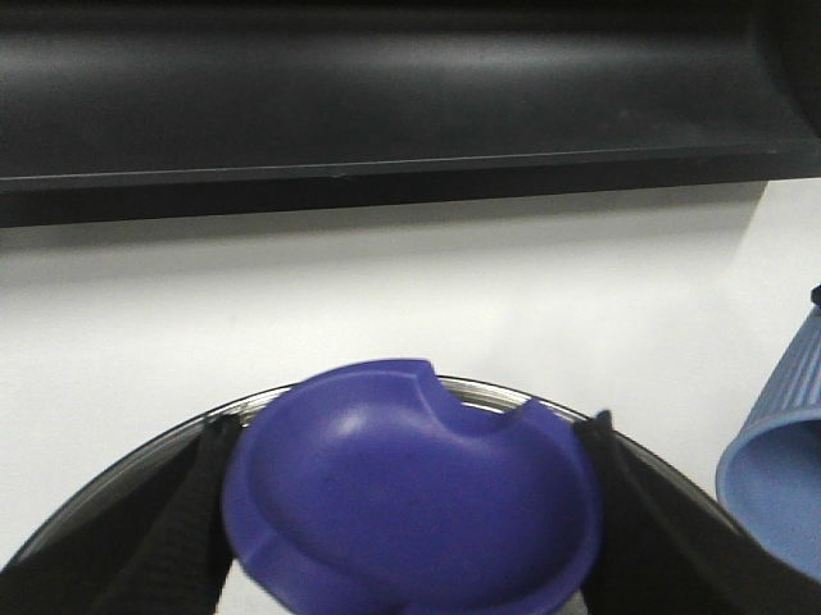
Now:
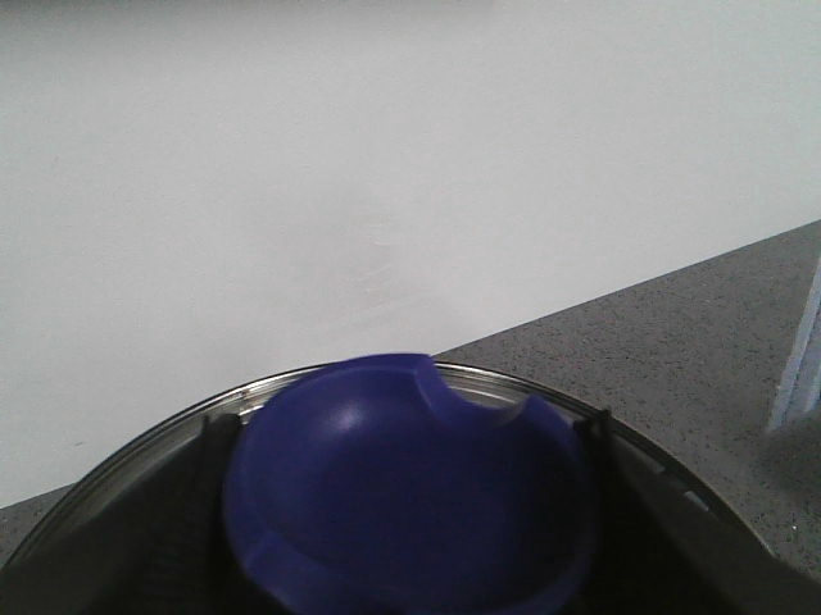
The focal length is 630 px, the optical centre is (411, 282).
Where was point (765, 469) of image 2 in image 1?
out of view
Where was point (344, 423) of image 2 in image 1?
moved
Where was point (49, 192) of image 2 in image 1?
hidden
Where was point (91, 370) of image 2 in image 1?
hidden
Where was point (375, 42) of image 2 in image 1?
[630, 290]
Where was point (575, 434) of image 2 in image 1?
on the gripper
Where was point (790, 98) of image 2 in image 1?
out of view
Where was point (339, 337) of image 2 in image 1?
hidden
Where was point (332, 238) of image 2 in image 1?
hidden
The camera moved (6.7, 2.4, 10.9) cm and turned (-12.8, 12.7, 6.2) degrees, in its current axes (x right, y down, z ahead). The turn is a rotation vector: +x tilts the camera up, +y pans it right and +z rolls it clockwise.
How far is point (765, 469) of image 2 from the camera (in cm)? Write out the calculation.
Same point in image 1: out of view, so can't triangulate
Depth ≈ 36.5 cm
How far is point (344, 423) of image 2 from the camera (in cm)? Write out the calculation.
Same point in image 1: it moved, so can't triangulate
Depth ≈ 11.1 cm
